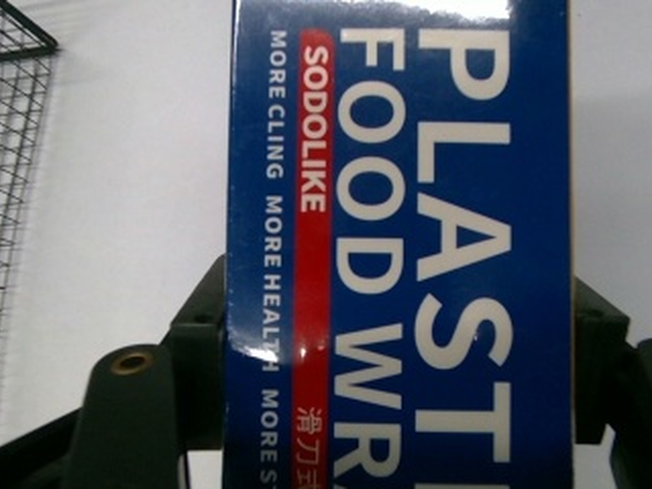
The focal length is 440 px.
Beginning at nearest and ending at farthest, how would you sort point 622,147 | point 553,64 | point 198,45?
1. point 553,64
2. point 622,147
3. point 198,45

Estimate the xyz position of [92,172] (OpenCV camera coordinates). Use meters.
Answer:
(-0.144, -0.045, 0.277)

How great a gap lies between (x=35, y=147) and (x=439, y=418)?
32.1cm

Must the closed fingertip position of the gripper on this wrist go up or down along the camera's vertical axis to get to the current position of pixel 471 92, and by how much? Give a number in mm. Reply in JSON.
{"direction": "up", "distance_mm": 28}

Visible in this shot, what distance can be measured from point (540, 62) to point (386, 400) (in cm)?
5.3

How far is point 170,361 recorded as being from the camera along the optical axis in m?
0.069

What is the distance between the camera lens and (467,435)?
0.064 meters

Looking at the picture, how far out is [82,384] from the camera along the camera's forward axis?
0.246 m

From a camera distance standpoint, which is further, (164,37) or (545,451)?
(164,37)

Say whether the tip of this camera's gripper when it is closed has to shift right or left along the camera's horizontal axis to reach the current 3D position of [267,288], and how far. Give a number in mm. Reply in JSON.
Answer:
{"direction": "left", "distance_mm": 21}

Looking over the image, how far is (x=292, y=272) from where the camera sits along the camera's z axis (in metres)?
0.066

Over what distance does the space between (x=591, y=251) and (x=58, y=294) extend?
0.287 meters

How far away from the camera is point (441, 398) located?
2.51 inches

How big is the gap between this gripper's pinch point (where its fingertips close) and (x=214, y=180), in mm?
168

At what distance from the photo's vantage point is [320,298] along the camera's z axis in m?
0.066

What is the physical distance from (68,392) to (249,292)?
0.767ft

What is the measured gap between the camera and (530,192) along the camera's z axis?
0.206 feet

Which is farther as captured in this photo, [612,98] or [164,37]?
[164,37]

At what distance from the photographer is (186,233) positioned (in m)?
0.252

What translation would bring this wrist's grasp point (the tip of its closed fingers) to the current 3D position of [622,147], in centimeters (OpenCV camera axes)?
(12.9, -5.3, 9.4)

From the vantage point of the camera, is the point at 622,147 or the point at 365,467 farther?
the point at 622,147

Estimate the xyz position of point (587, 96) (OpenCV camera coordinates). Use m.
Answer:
(0.131, -0.074, 0.215)

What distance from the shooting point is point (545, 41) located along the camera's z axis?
61mm

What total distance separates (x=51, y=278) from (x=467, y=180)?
0.902ft

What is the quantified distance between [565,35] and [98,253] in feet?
0.865

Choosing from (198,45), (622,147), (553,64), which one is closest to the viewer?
(553,64)

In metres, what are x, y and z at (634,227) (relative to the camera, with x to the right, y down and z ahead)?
(0.141, -0.008, 0.197)
